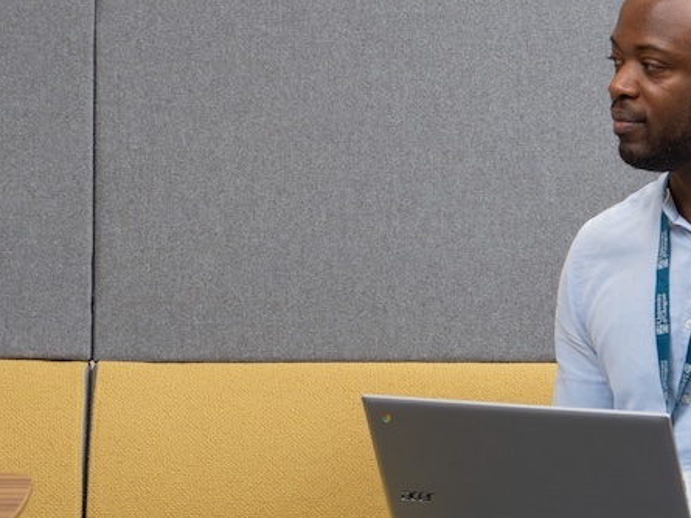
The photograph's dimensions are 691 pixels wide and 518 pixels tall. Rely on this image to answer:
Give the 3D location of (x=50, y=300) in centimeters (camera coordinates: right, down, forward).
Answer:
(-46, 6, 259)

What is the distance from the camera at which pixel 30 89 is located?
8.52ft

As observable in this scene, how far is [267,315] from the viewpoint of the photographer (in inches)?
102

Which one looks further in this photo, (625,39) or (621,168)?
(621,168)

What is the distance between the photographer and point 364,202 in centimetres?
261

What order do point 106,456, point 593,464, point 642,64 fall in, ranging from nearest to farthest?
point 593,464 < point 642,64 < point 106,456

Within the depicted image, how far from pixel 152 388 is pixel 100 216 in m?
0.29

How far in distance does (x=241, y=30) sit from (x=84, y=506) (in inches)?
30.7

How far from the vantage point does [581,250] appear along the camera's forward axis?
7.07 ft

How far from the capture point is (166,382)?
8.31ft

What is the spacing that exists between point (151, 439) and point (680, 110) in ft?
3.25

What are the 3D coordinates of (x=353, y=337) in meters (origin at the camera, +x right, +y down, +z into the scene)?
(0.01, 0.12, 2.60)

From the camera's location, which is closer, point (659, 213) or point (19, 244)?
point (659, 213)

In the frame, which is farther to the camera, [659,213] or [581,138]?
[581,138]

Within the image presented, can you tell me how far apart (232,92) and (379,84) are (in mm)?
234

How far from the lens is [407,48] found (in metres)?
2.61

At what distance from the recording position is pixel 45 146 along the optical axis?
2.60m

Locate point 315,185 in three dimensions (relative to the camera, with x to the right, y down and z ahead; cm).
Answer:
(-5, -12, 261)

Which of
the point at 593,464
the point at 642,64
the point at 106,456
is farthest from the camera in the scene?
the point at 106,456

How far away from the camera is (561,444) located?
1671 mm

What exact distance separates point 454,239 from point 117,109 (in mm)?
571

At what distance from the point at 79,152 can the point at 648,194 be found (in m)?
0.95

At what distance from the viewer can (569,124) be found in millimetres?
2610
